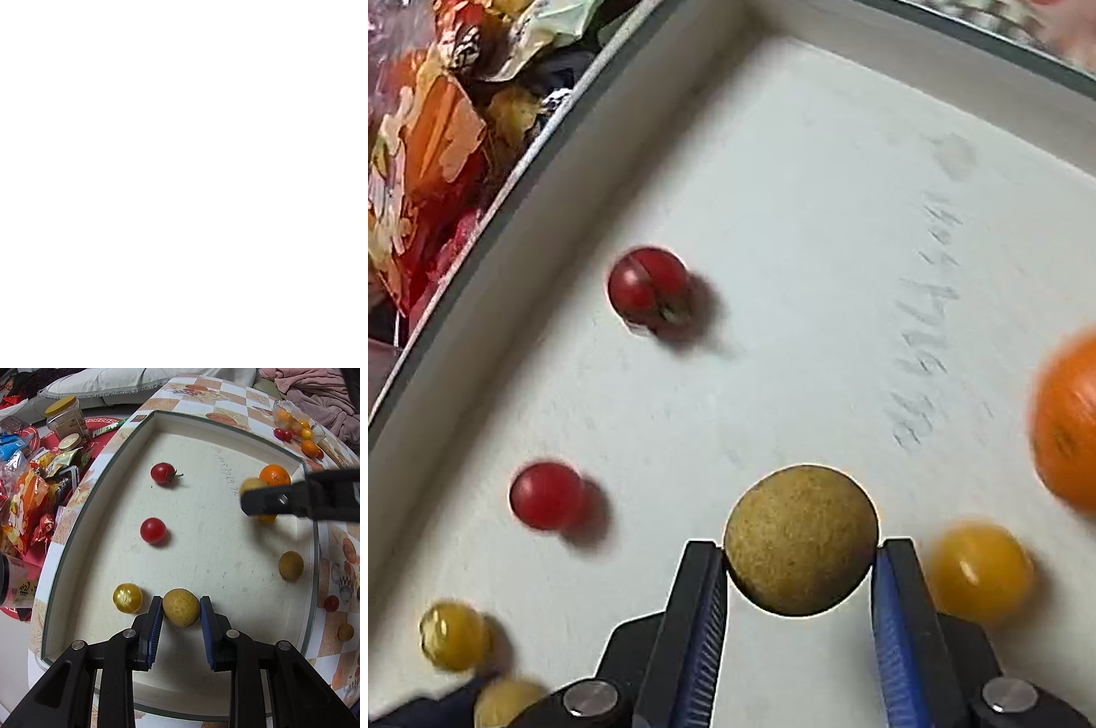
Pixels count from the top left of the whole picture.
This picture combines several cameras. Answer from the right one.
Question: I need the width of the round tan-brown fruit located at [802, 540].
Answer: About 3 cm

